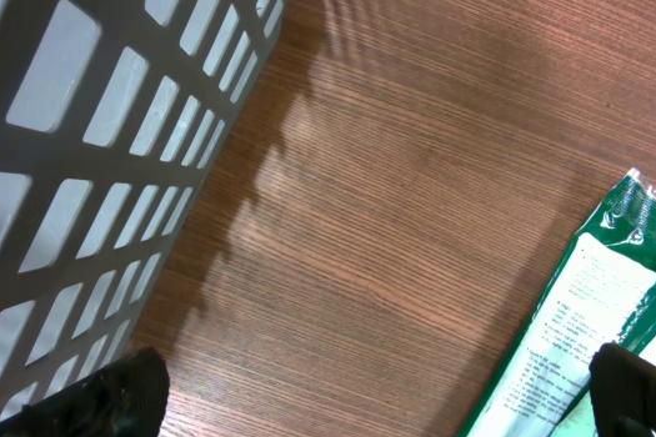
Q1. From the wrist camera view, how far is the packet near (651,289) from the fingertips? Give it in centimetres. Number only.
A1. 22.3

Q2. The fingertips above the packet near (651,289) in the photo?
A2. no

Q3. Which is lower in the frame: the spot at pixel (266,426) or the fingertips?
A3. the spot at pixel (266,426)

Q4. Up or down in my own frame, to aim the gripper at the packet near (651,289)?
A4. down

